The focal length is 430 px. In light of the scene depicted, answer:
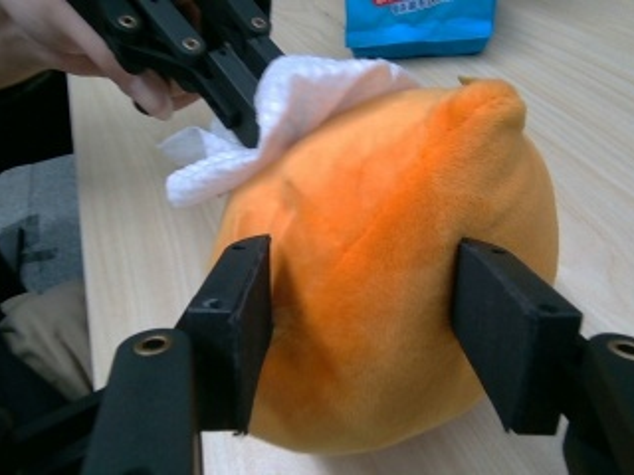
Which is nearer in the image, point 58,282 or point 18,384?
point 18,384

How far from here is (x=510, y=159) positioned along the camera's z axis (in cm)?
9.9

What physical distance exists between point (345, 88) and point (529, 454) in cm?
15.0

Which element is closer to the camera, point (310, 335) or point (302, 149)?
point (310, 335)

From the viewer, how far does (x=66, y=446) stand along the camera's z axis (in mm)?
63

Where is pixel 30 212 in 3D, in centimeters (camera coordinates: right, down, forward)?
(-95.1, -8.2, 142.5)

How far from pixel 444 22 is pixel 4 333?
0.434 m

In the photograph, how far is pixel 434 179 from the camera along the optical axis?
0.310 ft

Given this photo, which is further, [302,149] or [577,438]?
[302,149]

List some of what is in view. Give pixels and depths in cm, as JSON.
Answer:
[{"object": "toy", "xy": [377, 268], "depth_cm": 10.5}]

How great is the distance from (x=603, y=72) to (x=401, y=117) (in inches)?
10.66

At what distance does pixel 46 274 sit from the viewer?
1239 mm

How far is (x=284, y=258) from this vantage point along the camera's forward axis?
10.8 cm

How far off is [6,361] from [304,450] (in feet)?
0.940

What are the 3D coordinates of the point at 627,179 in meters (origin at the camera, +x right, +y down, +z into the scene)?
(0.170, -0.032, 0.232)

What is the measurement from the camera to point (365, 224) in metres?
0.116

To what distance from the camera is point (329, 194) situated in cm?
12.3

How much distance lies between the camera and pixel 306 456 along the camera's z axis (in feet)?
0.570
